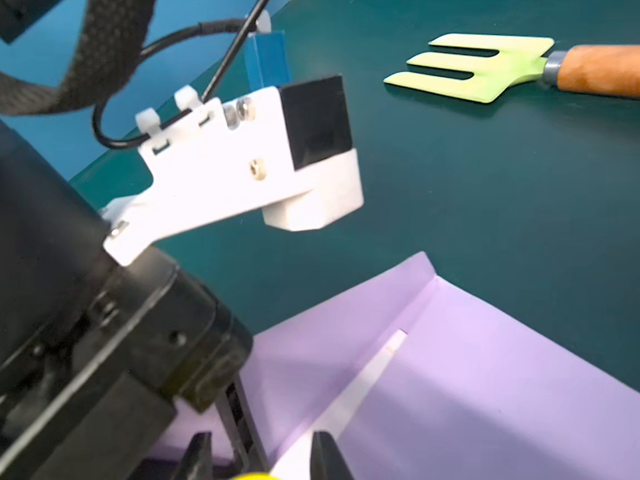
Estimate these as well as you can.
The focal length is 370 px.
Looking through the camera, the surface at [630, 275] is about 17.9 centimetres away.
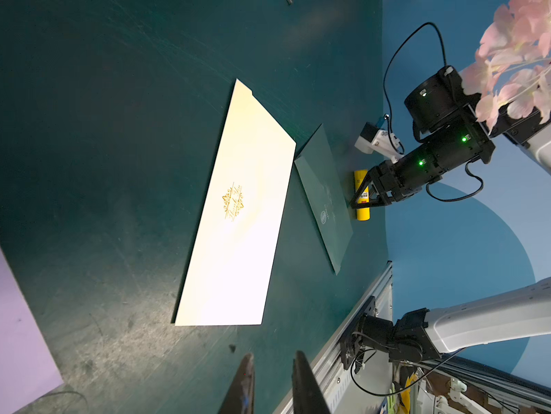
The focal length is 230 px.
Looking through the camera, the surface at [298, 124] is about 31.6 centimetres away.
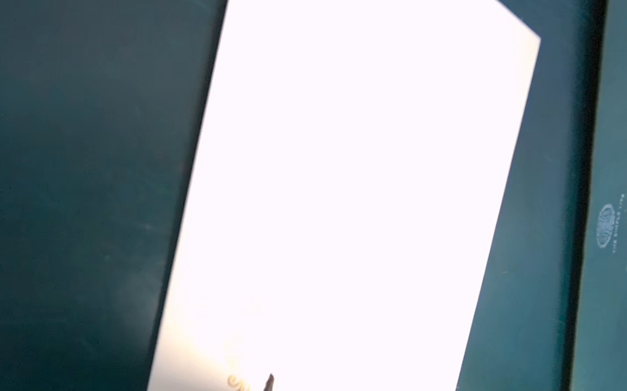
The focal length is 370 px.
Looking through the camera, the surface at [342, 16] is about 10.1 centimetres away.
